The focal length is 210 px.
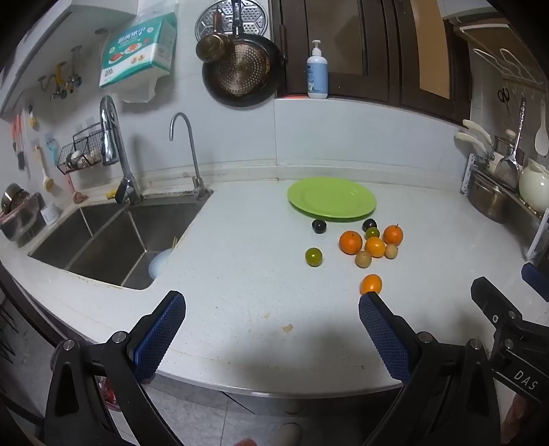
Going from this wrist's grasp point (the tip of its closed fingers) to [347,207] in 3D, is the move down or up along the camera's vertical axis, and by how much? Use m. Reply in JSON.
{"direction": "up", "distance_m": 0.093}

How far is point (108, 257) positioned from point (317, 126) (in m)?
0.73

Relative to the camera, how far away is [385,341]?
7.3 centimetres

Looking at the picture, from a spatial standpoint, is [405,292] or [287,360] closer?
[287,360]

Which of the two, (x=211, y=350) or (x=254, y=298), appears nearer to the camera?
(x=211, y=350)

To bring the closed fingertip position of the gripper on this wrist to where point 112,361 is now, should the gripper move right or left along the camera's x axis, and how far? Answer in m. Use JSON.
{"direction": "left", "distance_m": 0.055}

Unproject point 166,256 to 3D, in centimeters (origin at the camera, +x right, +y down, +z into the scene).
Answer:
(-30.4, 6.9, 55.3)

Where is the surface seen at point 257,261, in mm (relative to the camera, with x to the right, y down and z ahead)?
(-24, 46, 333)

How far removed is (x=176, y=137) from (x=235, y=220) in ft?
1.23

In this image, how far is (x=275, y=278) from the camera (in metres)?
0.30

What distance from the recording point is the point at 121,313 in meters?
0.24

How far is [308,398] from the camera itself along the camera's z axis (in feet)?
0.56

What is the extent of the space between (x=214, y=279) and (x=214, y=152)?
0.43 m

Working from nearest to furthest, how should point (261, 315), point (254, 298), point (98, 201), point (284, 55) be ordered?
point (261, 315), point (254, 298), point (284, 55), point (98, 201)

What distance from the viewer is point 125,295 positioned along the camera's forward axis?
271mm

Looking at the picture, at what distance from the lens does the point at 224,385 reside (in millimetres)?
176

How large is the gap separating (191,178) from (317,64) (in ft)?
1.68

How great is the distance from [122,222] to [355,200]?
2.288ft

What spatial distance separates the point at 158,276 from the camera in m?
0.31

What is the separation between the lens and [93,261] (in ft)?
1.46

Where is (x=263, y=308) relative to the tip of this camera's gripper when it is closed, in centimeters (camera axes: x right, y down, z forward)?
(-1.1, 6.3, 12.9)

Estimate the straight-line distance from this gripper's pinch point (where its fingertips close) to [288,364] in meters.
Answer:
0.13

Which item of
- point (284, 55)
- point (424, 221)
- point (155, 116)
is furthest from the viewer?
point (155, 116)

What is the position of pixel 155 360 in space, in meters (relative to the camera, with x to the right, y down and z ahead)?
(-0.048, 0.053, 0.066)

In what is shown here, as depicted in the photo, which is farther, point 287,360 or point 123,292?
point 123,292

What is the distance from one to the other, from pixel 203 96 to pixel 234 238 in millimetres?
430

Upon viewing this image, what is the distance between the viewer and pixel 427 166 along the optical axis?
0.54 meters
